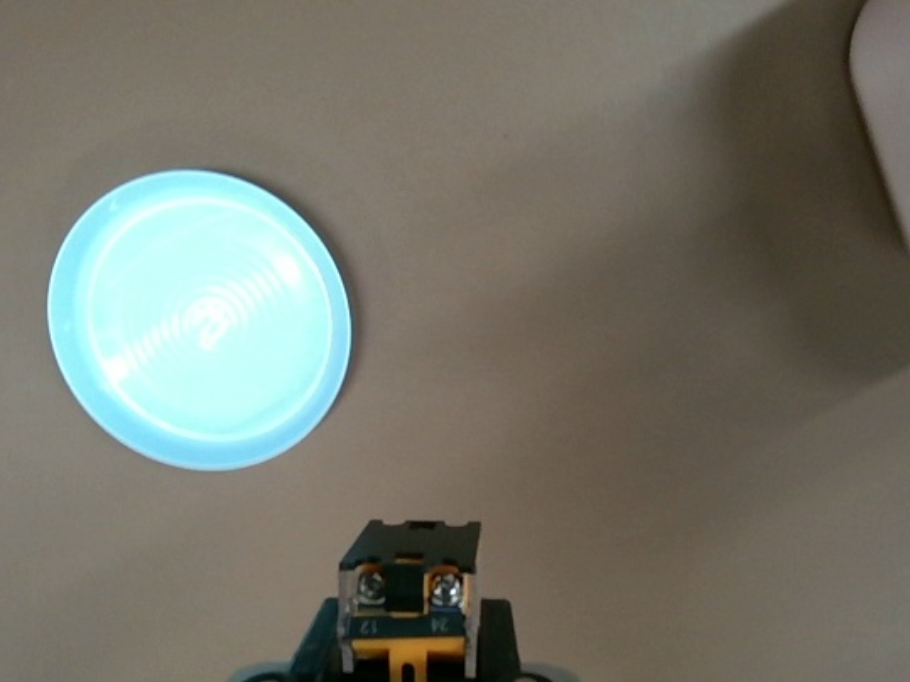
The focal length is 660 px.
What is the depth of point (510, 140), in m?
0.41
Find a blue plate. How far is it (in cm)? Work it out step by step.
Pixel: (200, 319)
Endpoints: (49, 319), (350, 319)
Span in the image = 350 - 49 = 301 px
True span ≈ 18.3 cm
Distance from the camera = focal length · true span / span in the image = 660 · 18.3 / 301 = 40.1 cm
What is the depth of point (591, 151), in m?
0.41
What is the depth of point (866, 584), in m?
0.51
